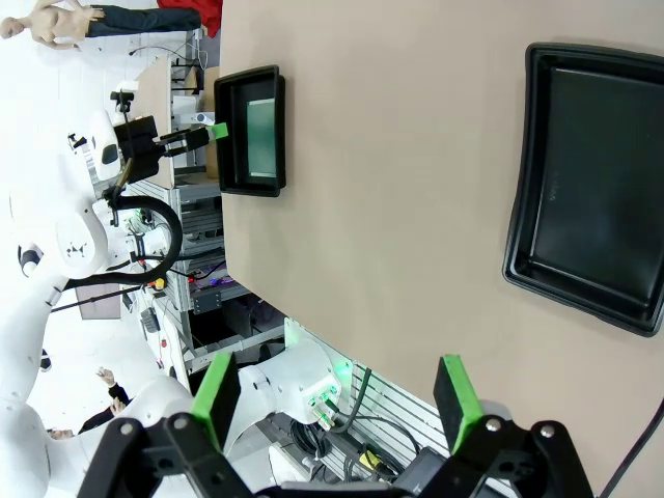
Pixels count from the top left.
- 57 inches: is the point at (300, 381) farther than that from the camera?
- Nope
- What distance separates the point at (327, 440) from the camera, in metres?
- The depth is 0.853 metres.
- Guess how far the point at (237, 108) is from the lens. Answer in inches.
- Around 22.3 inches.
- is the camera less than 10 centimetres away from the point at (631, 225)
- Nope
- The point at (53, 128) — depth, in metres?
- Around 2.148 metres.
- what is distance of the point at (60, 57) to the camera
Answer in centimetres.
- Looks like 203.0 centimetres.
